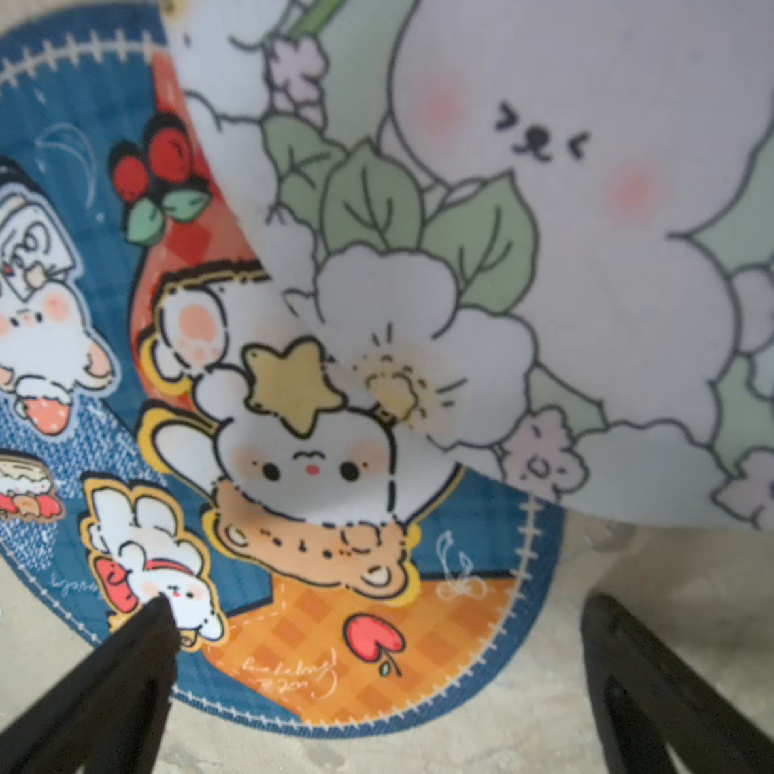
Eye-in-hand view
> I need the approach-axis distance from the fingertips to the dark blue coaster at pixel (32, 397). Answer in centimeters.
4.1
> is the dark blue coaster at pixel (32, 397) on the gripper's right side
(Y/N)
N
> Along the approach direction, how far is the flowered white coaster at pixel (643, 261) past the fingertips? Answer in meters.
0.007
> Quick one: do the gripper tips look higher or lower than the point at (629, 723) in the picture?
higher
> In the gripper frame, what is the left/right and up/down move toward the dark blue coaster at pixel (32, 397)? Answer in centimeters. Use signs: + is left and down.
9.5, -3.1
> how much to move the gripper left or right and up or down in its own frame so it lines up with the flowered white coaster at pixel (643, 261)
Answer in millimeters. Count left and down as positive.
-40, -72
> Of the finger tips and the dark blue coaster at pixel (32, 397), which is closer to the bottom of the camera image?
the finger tips
